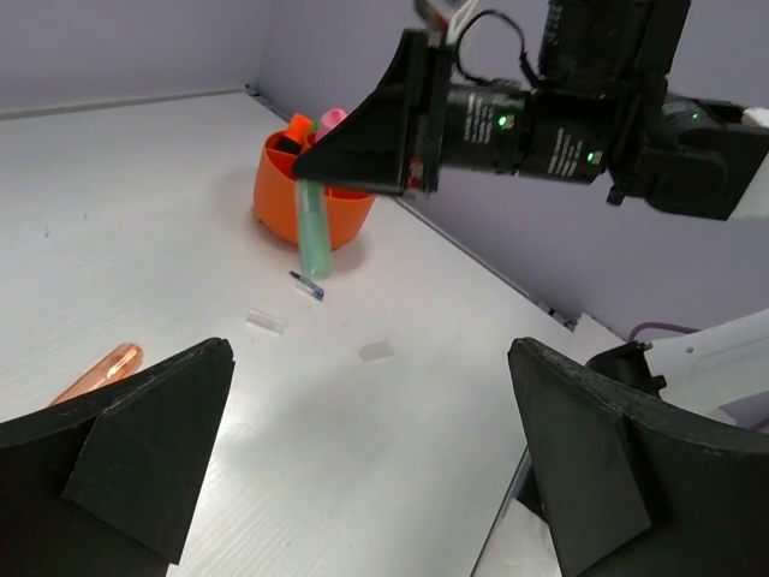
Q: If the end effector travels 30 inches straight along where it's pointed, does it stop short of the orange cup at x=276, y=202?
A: no
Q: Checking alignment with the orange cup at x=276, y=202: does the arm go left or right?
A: left
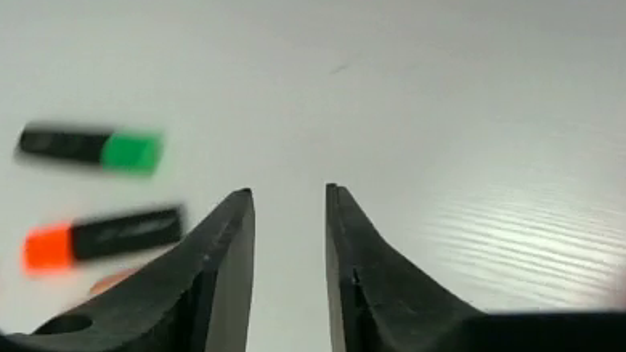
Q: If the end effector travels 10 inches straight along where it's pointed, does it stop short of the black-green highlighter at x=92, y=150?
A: no
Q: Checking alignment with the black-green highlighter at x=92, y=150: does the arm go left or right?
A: left
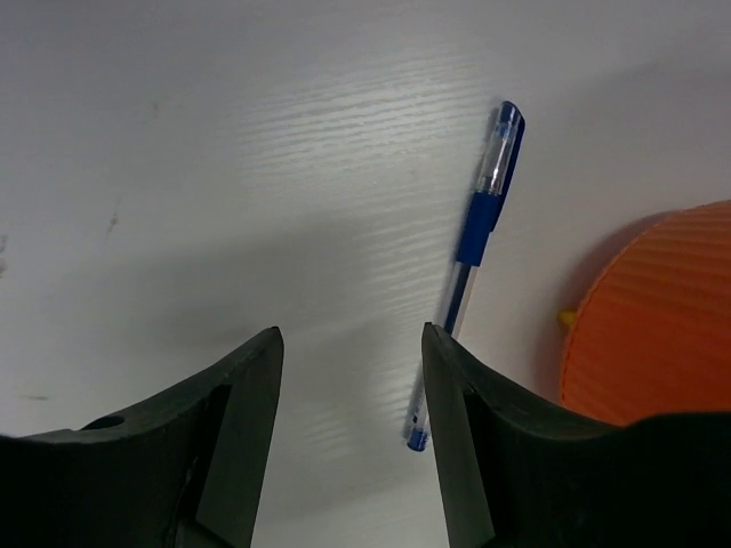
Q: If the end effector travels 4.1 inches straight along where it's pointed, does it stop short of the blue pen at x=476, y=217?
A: no
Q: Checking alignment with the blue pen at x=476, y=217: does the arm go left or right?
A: right
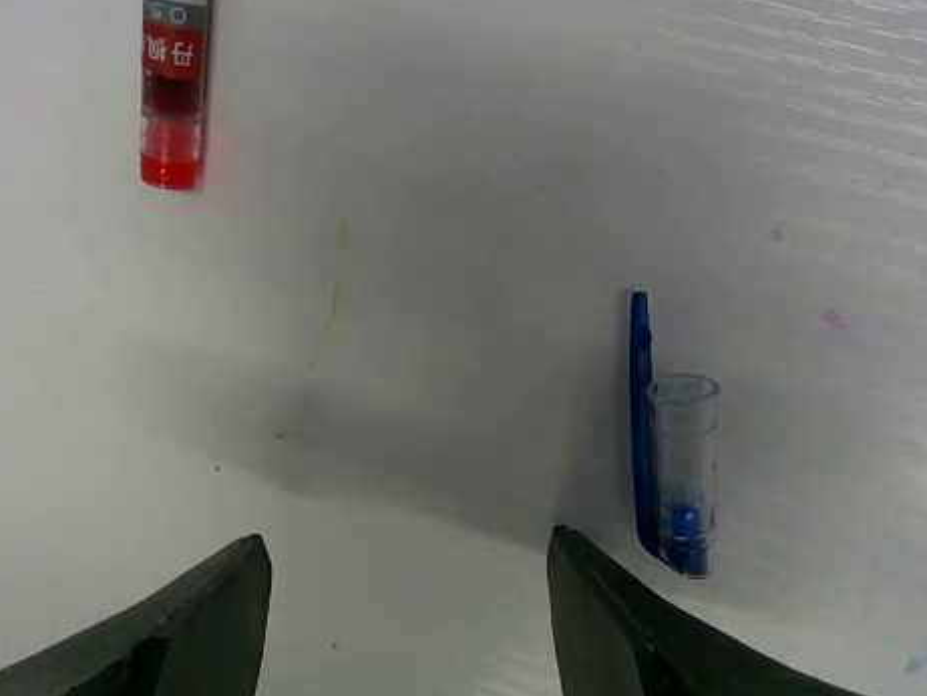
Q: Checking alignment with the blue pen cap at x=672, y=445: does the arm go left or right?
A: right
